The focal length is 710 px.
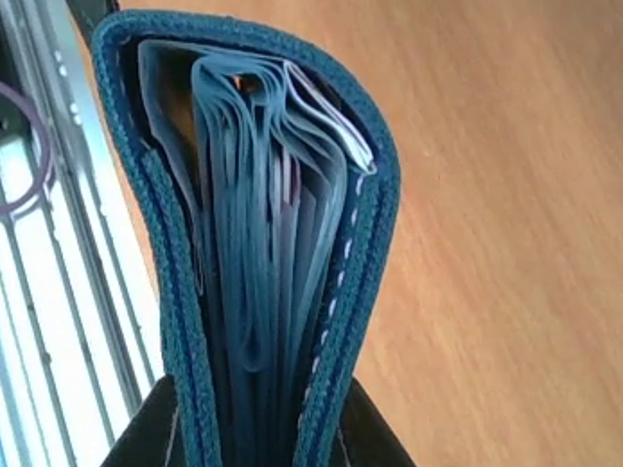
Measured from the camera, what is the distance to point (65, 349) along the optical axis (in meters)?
0.470

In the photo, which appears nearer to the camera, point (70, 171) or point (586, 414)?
point (586, 414)

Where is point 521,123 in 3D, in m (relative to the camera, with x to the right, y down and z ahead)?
(0.133, -0.071, 0.458)

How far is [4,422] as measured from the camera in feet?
1.531

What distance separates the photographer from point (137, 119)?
0.074 m

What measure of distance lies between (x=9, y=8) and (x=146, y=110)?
50.2 centimetres

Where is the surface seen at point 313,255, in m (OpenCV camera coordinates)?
(0.000, 0.002, 0.076)

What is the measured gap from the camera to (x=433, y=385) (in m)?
0.446

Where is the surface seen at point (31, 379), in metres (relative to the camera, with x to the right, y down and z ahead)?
(-0.187, 0.098, 0.469)

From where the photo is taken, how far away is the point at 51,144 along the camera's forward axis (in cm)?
48.7

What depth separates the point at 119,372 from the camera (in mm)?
466

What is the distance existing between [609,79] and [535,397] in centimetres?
20.3

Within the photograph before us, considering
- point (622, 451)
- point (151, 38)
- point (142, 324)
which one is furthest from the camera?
point (142, 324)

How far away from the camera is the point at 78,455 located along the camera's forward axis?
0.461 m

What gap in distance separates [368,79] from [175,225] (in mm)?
414

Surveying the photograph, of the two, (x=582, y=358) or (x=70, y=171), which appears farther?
(x=70, y=171)

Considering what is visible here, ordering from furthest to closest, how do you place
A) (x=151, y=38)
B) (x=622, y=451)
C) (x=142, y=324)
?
1. (x=142, y=324)
2. (x=622, y=451)
3. (x=151, y=38)

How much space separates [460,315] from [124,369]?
217 mm

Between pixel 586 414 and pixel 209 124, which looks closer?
pixel 209 124

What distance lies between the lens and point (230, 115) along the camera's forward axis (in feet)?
0.247

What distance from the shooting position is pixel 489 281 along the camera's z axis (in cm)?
45.0

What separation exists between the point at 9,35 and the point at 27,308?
0.203m
